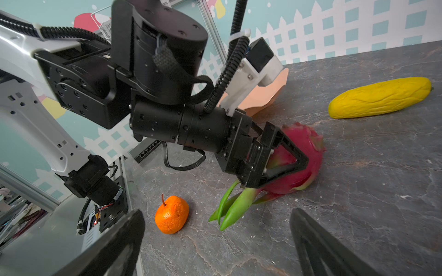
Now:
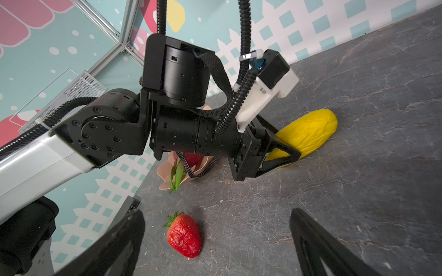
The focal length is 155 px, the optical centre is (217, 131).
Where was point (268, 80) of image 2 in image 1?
moved
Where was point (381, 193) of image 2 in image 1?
out of view
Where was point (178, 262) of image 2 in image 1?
[220, 172]
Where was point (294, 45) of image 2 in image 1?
[375, 36]
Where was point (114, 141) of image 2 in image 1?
moved
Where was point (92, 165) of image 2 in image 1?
moved
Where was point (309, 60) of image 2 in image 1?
[390, 51]
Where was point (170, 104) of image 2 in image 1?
moved
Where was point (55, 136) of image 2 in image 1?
moved
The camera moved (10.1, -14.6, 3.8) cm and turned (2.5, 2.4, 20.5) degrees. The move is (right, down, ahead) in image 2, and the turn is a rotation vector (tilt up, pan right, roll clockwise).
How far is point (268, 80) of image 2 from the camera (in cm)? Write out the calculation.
In image 1: it moved, so can't triangulate
Estimated depth ≈ 17.0 cm
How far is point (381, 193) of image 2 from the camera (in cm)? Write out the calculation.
In image 1: out of view, so can't triangulate
Estimated depth ≈ 16.7 cm
